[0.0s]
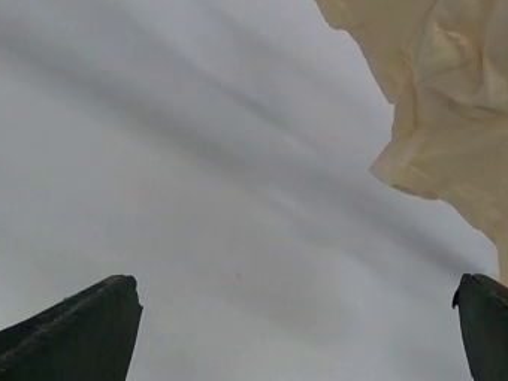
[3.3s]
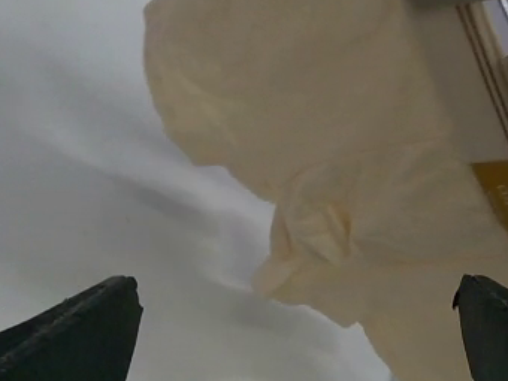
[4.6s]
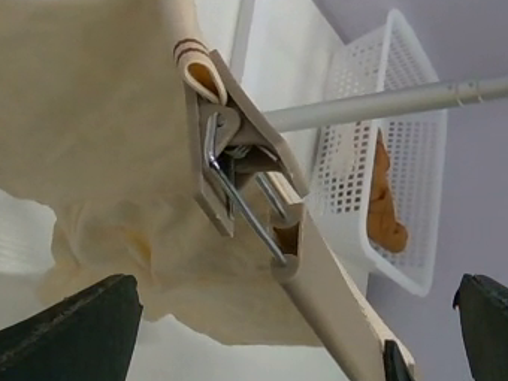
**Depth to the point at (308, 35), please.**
The point at (308, 35) sits about 77.5 cm away.

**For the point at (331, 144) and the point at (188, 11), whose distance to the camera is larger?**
The point at (331, 144) lies farther out.

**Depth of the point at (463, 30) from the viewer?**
Around 79.5 cm.

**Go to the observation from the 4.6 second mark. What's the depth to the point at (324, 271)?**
19.7 cm.

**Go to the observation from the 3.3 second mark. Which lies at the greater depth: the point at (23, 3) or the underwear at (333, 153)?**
The point at (23, 3) lies farther out.

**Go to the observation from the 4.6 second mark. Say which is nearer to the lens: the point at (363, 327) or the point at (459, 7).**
The point at (363, 327).

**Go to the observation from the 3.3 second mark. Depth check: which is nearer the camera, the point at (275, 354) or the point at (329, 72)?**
The point at (329, 72) is in front.

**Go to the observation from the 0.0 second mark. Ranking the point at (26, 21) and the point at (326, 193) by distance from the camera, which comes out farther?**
The point at (326, 193) sits farther back.

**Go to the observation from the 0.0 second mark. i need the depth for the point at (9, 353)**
9.7 cm from the camera.

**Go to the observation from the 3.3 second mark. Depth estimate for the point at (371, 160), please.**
About 29.1 cm from the camera.

